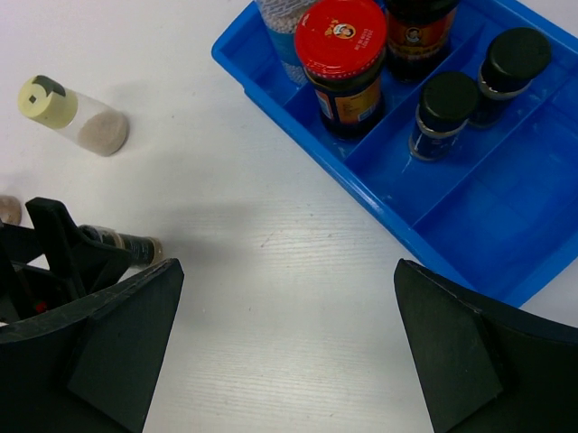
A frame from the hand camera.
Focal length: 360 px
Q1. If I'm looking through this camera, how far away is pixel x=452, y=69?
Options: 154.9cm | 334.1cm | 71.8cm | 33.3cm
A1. 33.3cm

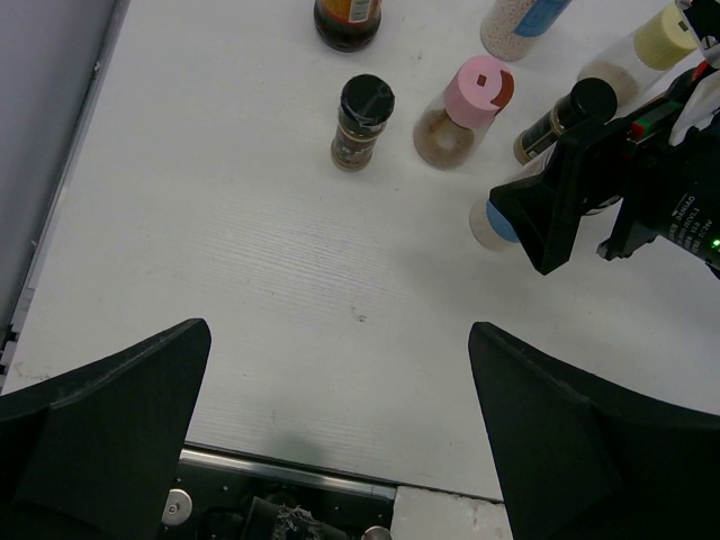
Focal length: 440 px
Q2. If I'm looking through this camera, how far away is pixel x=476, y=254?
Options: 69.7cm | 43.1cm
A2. 43.1cm

